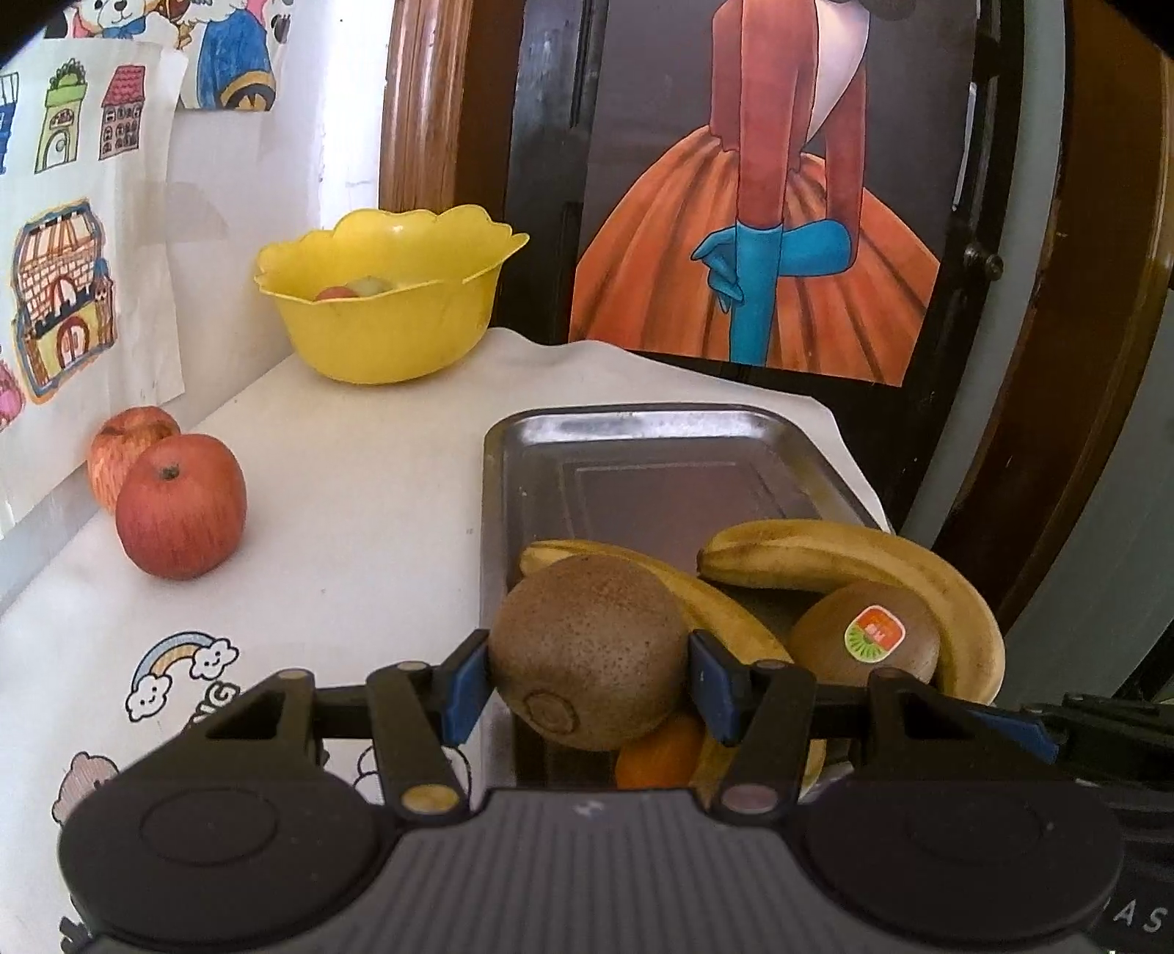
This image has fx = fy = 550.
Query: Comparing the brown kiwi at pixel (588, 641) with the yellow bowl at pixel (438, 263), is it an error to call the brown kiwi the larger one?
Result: yes
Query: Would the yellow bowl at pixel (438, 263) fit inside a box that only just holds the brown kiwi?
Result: no
